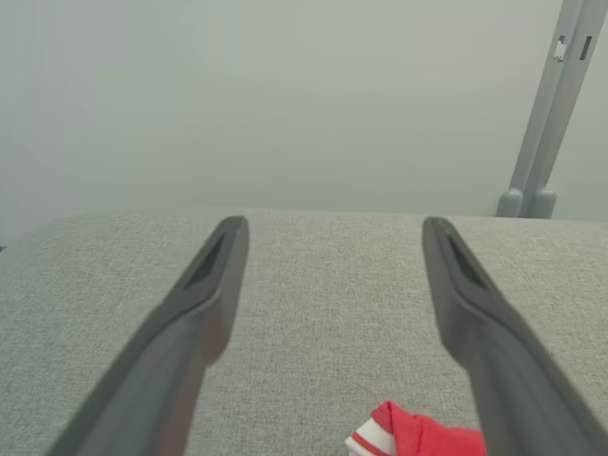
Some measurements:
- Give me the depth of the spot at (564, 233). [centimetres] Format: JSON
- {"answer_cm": 42.2}
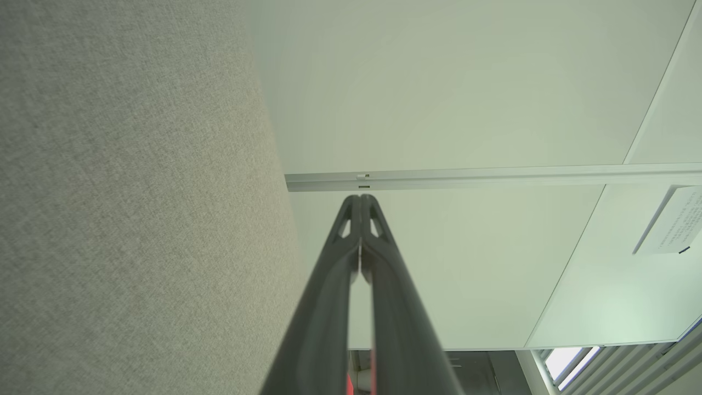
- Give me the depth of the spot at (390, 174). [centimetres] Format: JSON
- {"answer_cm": 76.8}
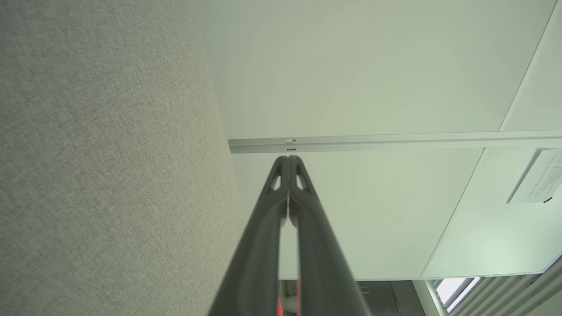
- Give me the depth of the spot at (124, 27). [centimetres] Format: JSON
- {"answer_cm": 17.4}
